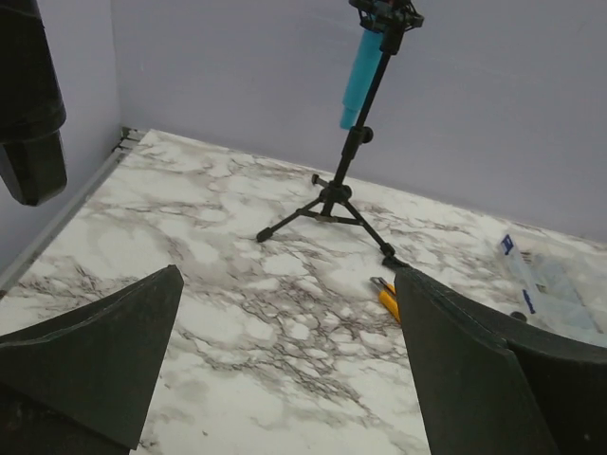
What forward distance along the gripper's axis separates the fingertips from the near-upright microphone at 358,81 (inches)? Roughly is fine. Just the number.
15
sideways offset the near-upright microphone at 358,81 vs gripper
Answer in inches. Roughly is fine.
3 to the right
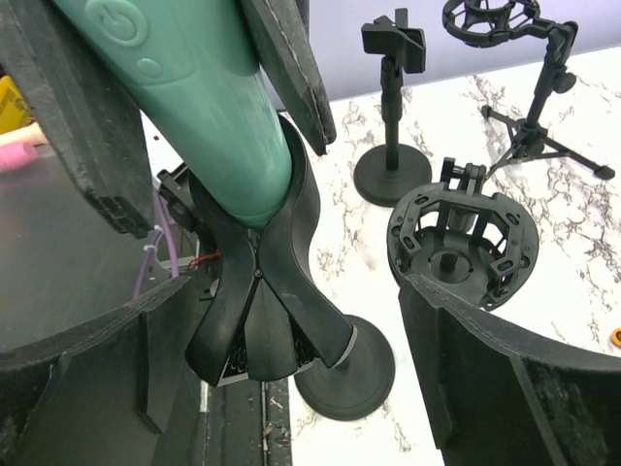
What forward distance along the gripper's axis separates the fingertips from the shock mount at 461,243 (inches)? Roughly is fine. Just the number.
4
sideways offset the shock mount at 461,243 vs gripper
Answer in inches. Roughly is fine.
5 to the right
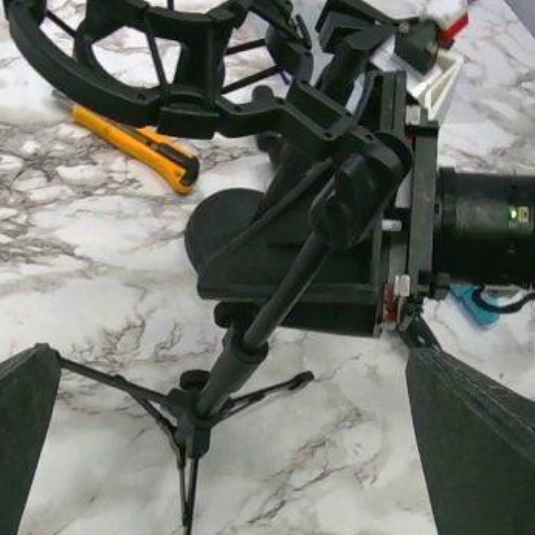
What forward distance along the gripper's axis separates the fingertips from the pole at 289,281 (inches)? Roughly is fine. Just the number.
3
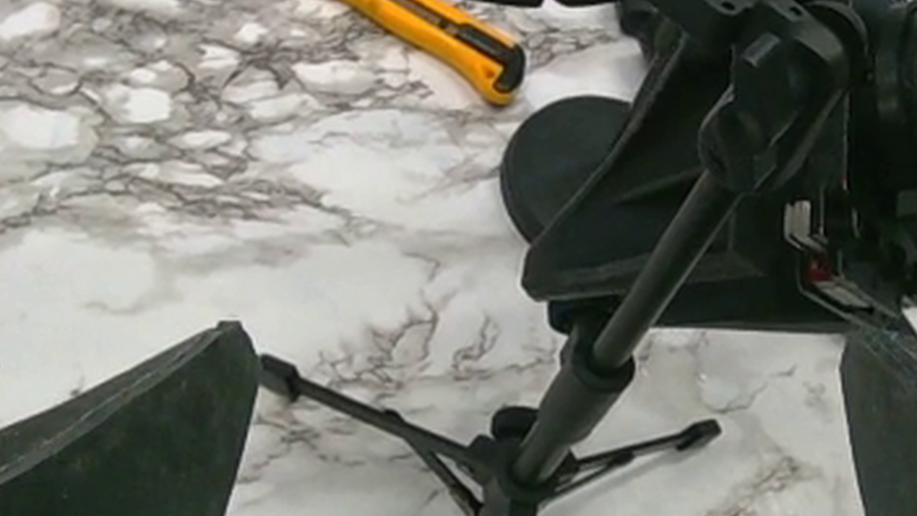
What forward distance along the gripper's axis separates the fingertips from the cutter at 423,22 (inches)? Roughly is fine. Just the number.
14
